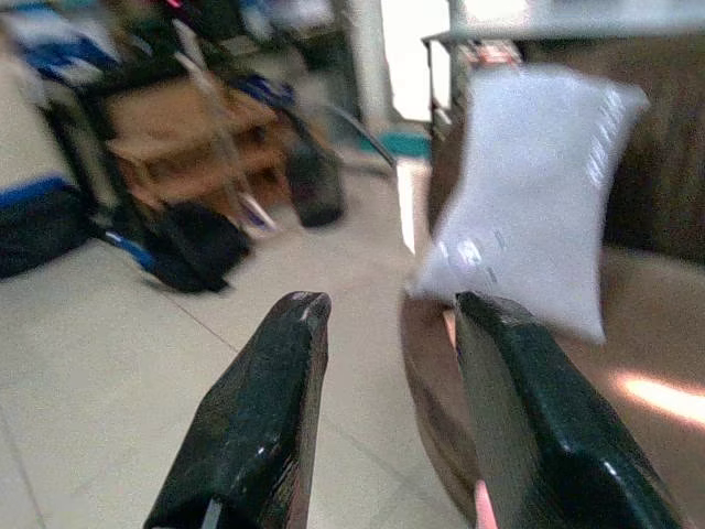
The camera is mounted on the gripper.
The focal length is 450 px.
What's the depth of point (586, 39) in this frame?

93.6 centimeters.

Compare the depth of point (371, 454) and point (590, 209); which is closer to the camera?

Point (590, 209).

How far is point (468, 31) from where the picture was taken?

116.7 centimeters.

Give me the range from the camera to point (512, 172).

66.2 centimeters.

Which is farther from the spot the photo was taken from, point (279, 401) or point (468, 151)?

Point (468, 151).

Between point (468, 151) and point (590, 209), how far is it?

20.8 centimeters.

